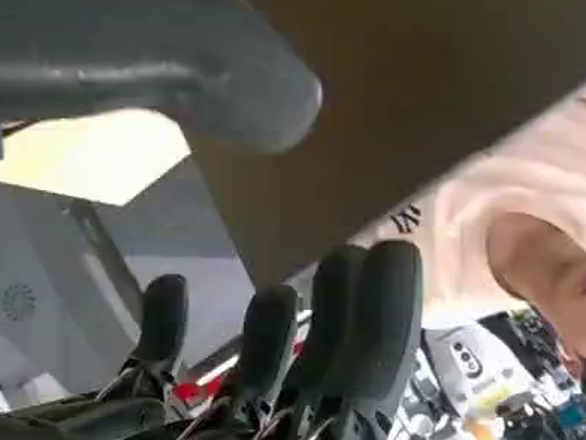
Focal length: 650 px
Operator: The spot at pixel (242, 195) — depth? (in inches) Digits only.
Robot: 13.6
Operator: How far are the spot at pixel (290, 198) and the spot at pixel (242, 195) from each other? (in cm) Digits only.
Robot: 2.9
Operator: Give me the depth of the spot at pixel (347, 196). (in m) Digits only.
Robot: 0.315
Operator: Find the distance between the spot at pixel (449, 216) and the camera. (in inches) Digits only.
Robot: 37.3
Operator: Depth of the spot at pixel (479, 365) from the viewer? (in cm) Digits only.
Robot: 183.4
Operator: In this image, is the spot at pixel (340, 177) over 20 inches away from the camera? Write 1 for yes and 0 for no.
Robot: 0
